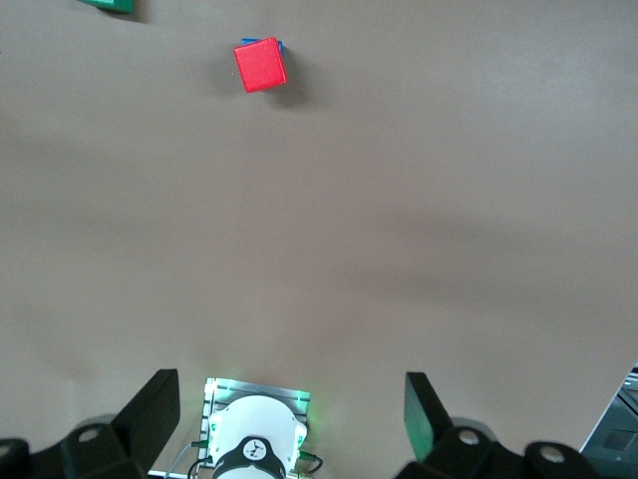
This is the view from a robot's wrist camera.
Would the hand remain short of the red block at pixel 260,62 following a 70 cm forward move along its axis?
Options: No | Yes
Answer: No
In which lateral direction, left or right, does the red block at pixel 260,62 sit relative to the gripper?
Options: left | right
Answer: left
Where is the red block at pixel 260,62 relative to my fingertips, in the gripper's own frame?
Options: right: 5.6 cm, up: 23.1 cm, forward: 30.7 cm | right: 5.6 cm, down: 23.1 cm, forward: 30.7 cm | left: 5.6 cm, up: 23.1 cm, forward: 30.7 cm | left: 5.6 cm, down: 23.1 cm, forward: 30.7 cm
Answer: left: 5.6 cm, up: 23.1 cm, forward: 30.7 cm
